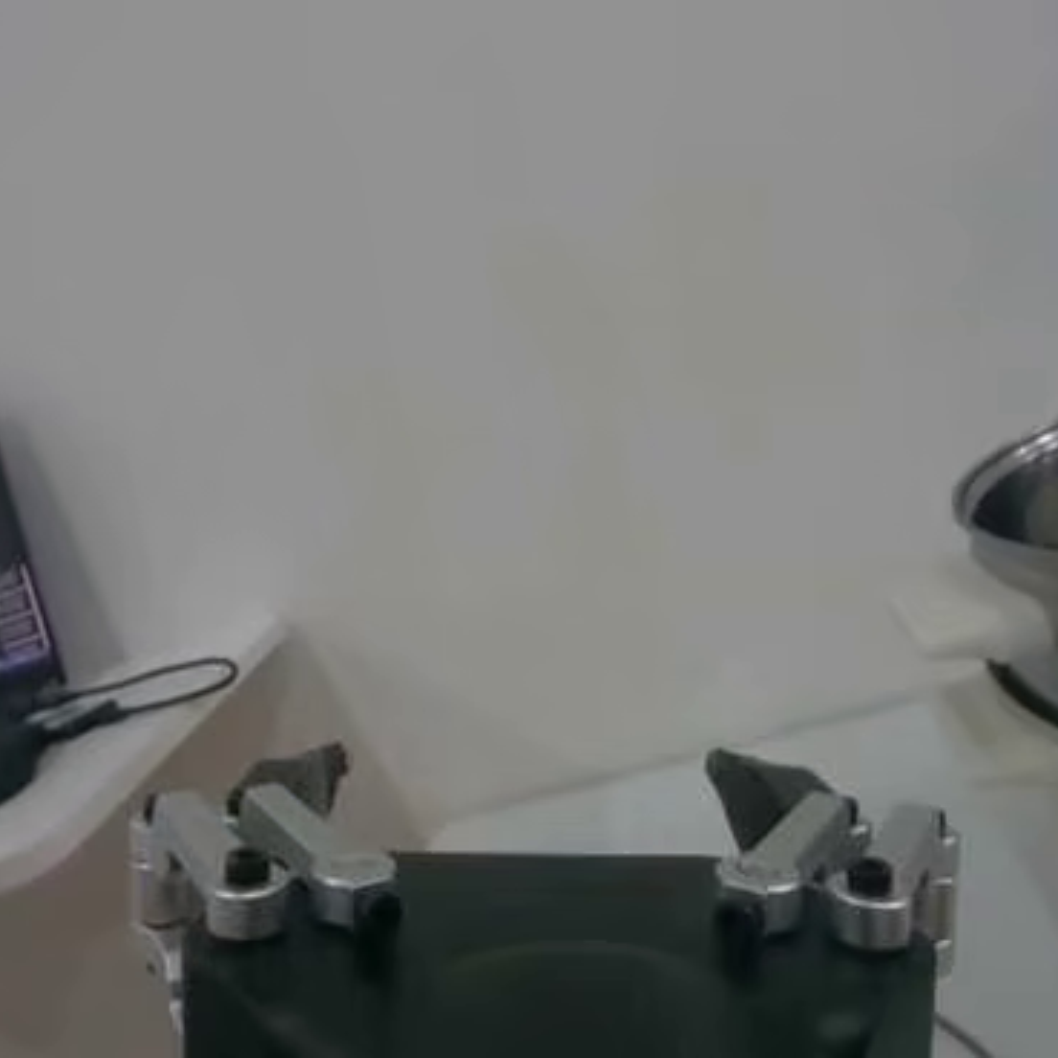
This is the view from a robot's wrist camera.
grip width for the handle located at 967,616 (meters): 0.057
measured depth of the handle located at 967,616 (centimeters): 36.6
